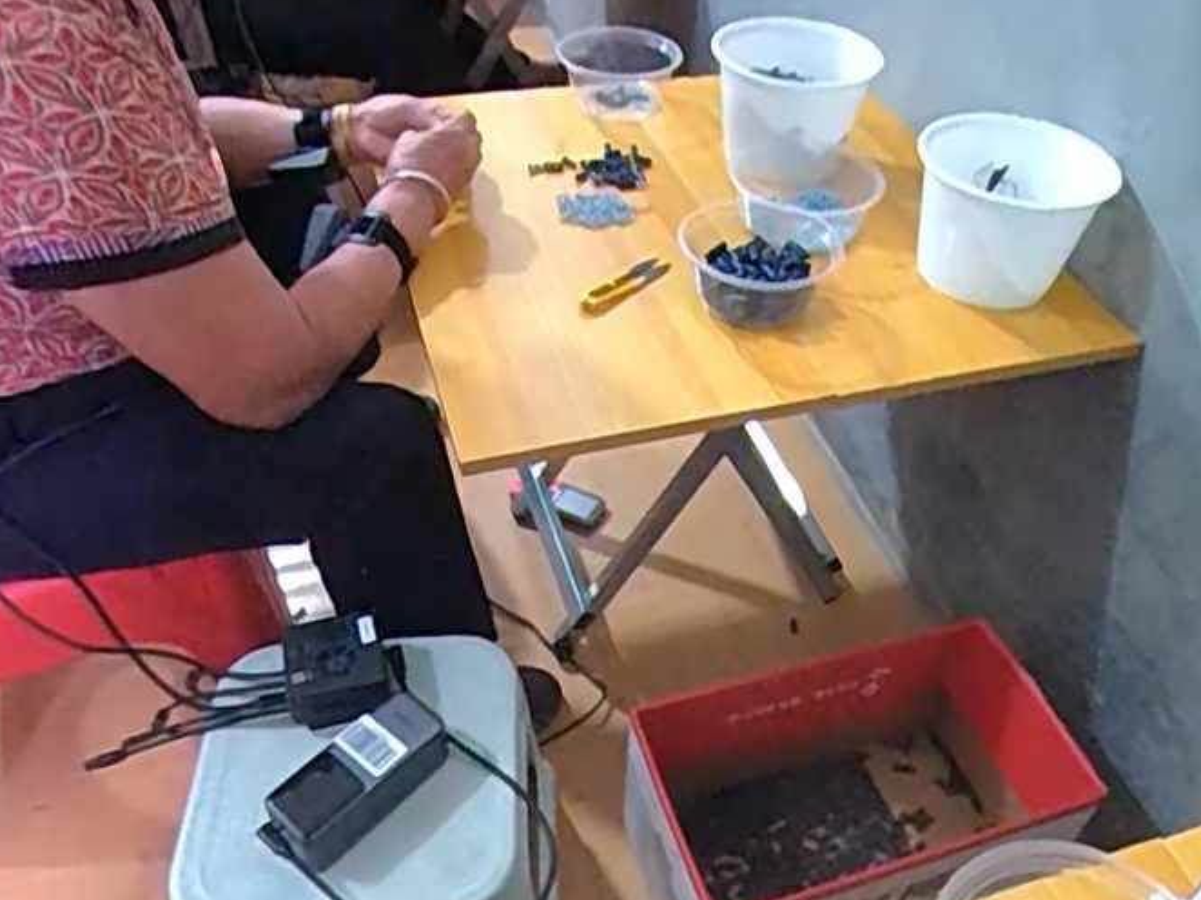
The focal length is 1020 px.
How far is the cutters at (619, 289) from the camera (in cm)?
92.8
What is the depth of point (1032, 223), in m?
0.887
